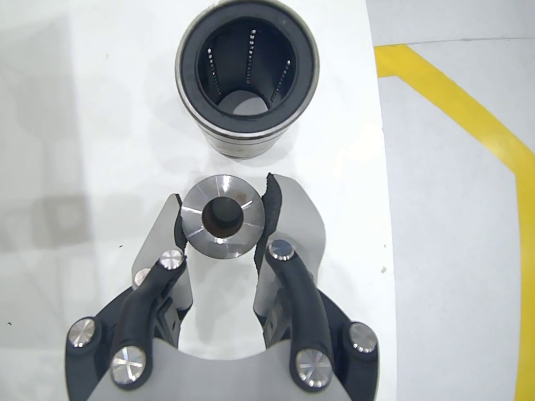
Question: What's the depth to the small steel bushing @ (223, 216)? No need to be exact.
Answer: 4 inches

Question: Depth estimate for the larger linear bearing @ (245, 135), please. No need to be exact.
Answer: 3 inches

